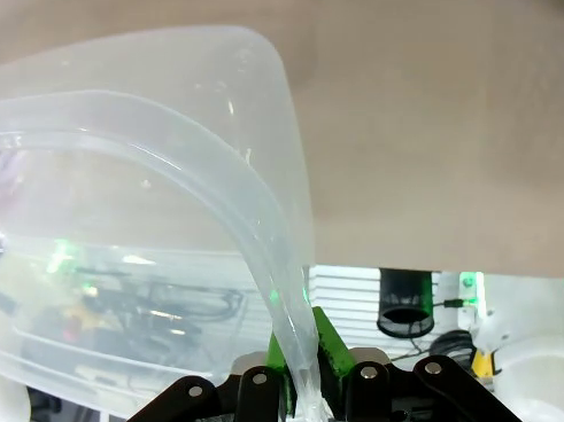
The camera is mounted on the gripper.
Estimate how far from the lens the surface at (512, 13) is. [mm] No need to be exact.
210 millimeters
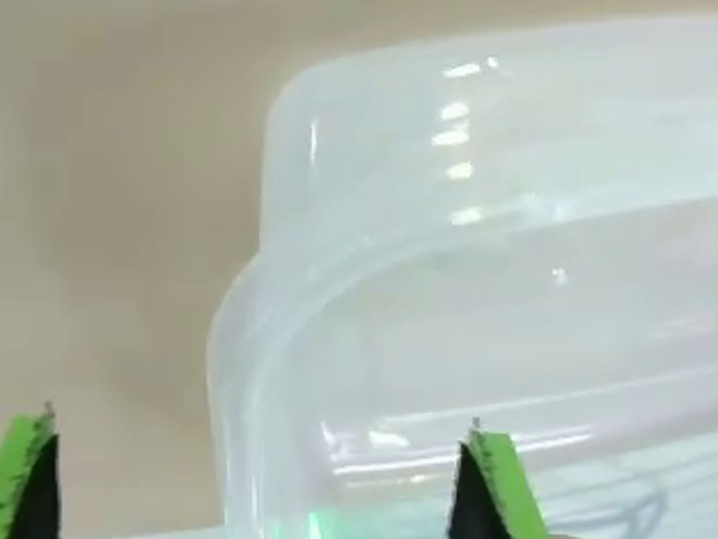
Estimate how far from the lens the surface at (425, 349) is. [mm] No need to be exact.
273 millimeters
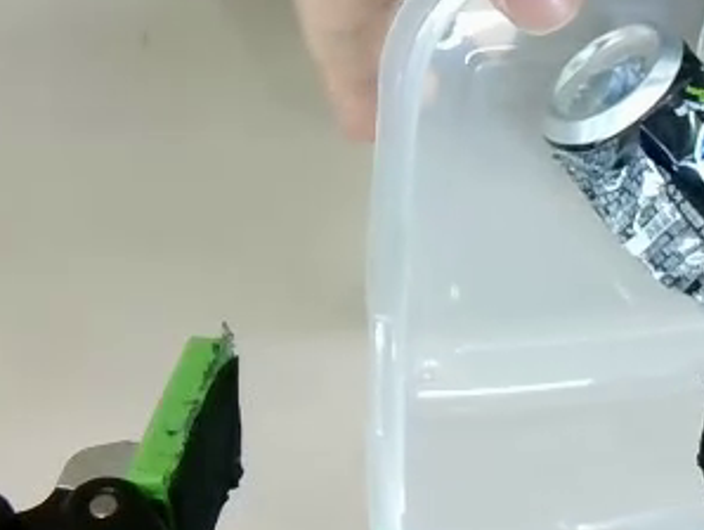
Estimate how far from the lens the surface at (105, 48) is. [mm] No need to be exact.
350 millimeters
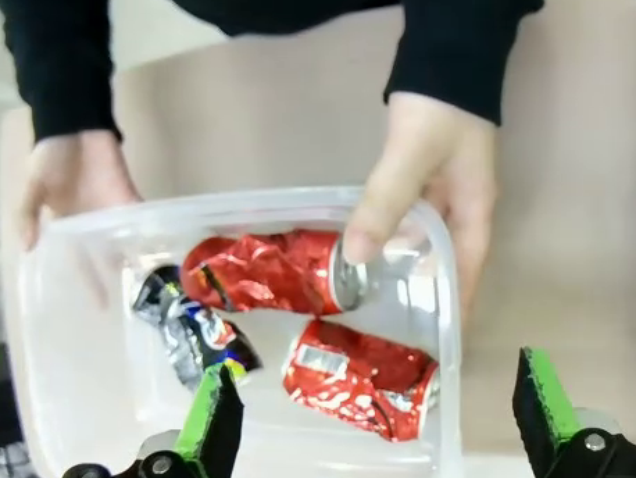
Estimate how far from the lens the surface at (134, 243) is. [mm] No need to be exact.
362 millimeters
